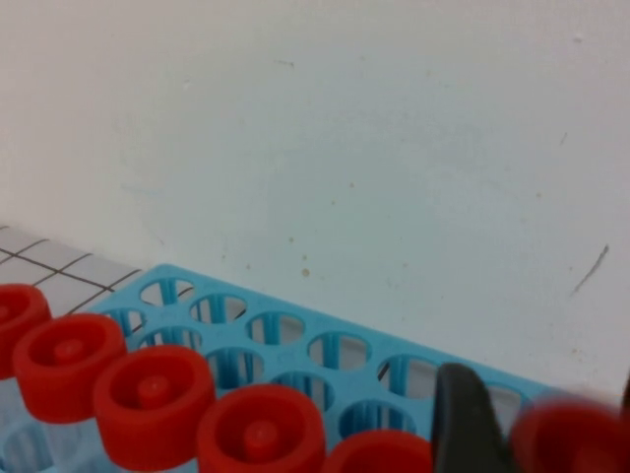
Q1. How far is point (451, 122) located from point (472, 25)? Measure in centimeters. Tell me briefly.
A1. The distance separating point (451, 122) and point (472, 25) is roughly 4.0 centimeters.

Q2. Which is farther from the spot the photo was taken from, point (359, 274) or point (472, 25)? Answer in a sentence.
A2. Of point (359, 274) and point (472, 25), the one farther from the camera is point (359, 274).

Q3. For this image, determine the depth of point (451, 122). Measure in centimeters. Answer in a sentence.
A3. Relative to the camera, point (451, 122) sits at a depth of 26.2 centimeters.

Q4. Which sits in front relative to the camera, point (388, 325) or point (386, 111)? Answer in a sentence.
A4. From the camera's viewpoint, the closer of point (388, 325) and point (386, 111) is point (386, 111).

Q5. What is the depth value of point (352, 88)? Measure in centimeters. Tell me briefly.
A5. Measured from the camera, point (352, 88) is 27.9 centimeters away.

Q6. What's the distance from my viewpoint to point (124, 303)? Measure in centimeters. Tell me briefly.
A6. The picture puts point (124, 303) at a depth of 28.1 centimeters.

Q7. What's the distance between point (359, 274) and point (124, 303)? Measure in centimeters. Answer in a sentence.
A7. The actual distance between point (359, 274) and point (124, 303) is close to 12.1 centimeters.

